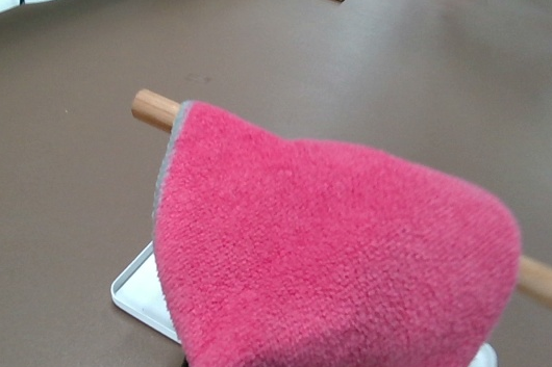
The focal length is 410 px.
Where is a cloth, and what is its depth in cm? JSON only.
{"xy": [347, 269], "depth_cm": 11.7}
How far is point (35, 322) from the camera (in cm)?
23.7
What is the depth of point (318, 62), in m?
0.583
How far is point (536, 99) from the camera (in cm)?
62.8
